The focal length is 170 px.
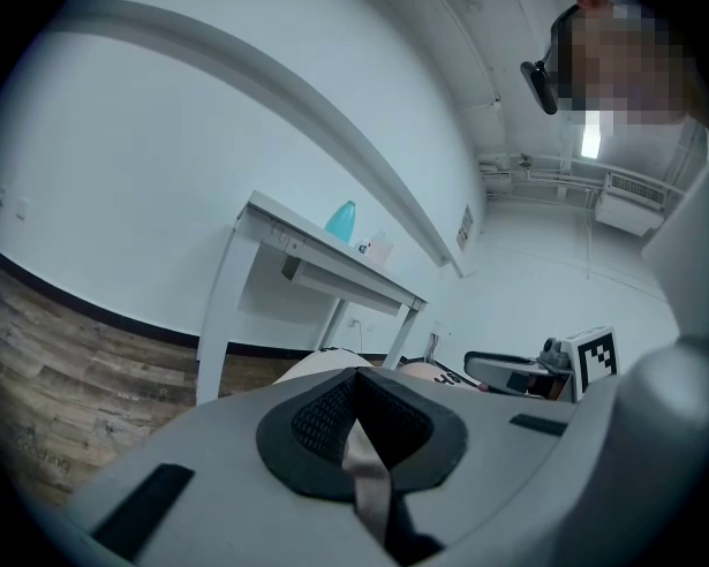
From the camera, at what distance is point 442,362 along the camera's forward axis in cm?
233.7

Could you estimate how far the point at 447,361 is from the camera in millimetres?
2288

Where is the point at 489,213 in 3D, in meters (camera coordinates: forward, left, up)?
(2.397, -2.281, 1.180)

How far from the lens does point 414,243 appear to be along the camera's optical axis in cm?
166.1

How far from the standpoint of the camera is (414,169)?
3.842ft

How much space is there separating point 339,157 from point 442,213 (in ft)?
3.780

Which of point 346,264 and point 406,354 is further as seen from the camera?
point 406,354

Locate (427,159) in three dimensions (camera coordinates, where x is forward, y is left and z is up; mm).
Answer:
(1229, -616, 1052)

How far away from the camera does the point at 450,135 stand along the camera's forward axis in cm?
134.7

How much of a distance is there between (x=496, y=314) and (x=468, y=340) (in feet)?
1.789

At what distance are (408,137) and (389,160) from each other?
332mm

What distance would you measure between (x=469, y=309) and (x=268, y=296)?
2.615m

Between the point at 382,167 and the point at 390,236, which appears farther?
the point at 390,236

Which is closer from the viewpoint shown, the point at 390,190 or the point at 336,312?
the point at 336,312

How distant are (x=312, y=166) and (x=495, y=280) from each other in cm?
270.7

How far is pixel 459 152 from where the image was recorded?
152.8cm

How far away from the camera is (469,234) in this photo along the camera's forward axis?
2.191m

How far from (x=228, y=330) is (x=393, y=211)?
1.403 meters

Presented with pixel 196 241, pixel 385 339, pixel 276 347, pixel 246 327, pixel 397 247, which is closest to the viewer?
pixel 196 241

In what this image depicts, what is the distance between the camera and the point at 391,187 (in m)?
1.246

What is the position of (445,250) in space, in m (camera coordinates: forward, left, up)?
(1.892, -1.070, 0.387)

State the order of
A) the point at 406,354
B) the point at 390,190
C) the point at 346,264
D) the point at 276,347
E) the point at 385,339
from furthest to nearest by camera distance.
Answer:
the point at 406,354
the point at 385,339
the point at 390,190
the point at 276,347
the point at 346,264

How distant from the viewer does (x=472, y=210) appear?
2.043 m
